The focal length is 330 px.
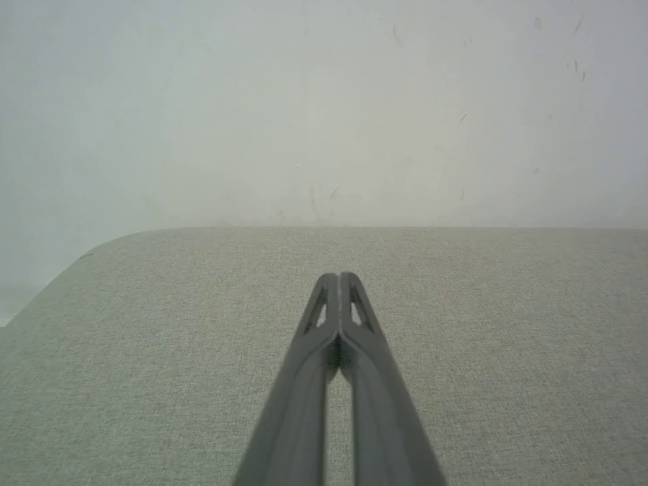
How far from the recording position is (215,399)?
22.3cm

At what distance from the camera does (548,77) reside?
1.547 ft

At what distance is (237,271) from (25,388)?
178mm

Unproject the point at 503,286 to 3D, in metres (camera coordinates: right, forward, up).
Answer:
(0.169, 0.305, -0.042)

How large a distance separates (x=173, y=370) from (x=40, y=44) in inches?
20.11

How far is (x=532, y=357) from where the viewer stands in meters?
0.23

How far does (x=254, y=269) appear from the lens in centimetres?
35.1

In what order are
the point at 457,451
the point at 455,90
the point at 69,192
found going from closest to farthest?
the point at 457,451 → the point at 455,90 → the point at 69,192

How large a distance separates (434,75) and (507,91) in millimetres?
119

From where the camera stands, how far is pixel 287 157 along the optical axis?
0.55 meters

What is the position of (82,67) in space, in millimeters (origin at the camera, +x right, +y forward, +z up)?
(-342, 477, 249)

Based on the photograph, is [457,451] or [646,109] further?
[646,109]

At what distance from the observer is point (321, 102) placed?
0.50m

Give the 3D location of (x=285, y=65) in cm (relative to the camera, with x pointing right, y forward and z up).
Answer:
(-5.6, 47.4, 25.3)

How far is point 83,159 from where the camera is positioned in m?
0.55

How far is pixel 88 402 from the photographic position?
0.23m

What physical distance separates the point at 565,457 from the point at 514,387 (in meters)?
0.05

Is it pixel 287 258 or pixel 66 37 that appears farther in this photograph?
pixel 66 37

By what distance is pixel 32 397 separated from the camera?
0.777 ft

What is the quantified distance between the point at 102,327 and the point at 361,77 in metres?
0.44

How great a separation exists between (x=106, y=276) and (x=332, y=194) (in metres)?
0.35

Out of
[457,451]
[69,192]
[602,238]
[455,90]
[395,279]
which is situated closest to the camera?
[457,451]

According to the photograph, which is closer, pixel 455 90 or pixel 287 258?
pixel 287 258
